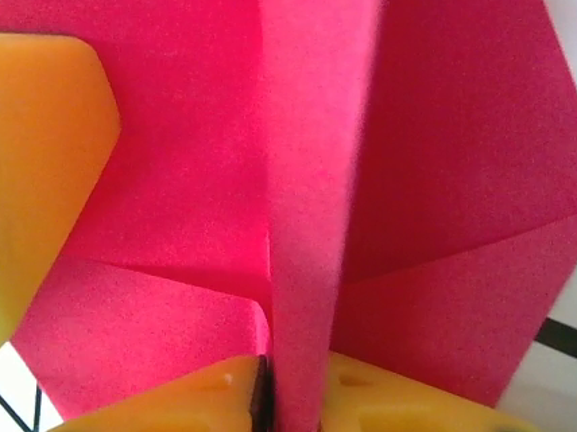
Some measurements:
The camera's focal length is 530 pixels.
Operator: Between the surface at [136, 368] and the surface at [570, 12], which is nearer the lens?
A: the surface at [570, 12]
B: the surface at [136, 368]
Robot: A
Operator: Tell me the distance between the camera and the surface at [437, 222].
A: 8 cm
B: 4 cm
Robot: A
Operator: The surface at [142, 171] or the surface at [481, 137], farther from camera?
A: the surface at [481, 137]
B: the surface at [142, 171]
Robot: B
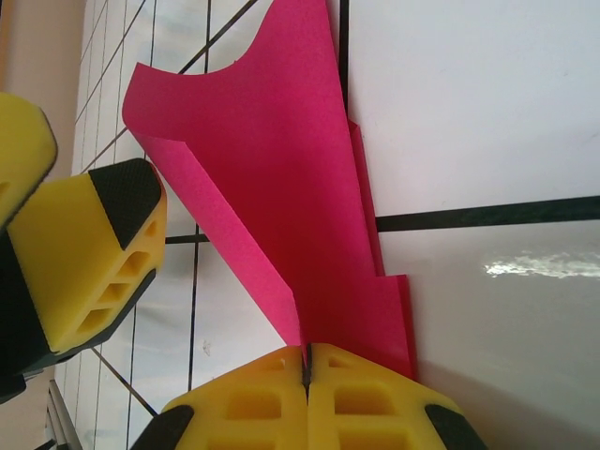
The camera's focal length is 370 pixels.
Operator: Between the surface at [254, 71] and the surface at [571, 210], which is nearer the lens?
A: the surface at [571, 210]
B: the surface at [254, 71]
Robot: A
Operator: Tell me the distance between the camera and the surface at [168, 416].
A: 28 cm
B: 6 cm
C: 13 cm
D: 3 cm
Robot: B
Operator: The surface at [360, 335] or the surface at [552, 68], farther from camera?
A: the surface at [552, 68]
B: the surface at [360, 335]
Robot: B
